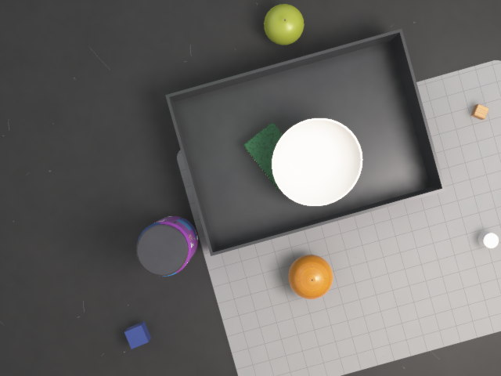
Question: Please report the distance between the lens and the block @ (x=479, y=111).
Answer: 1.117 meters or so.

Question: From this vantage point, how far off is the jar @ (x=167, y=246)?
Answer: I'd say 0.991 meters.

Question: distance from camera to the bowl @ (x=317, y=161)?
Answer: Approximately 1.105 meters.

Question: how far the block @ (x=479, y=111) from the jar @ (x=167, y=246)
Answer: Close to 0.551 meters.

Question: how far away is point (x=251, y=236) from the bowl @ (x=317, y=161)
Answer: My estimate is 0.165 meters.

Question: Kindly provide the distance between the cylinder @ (x=488, y=240) and point (x=143, y=82).
Answer: 0.622 meters or so.

Question: At what distance from the camera does the cylinder @ (x=488, y=240) appear?
Answer: It's roughly 1.112 meters from the lens.

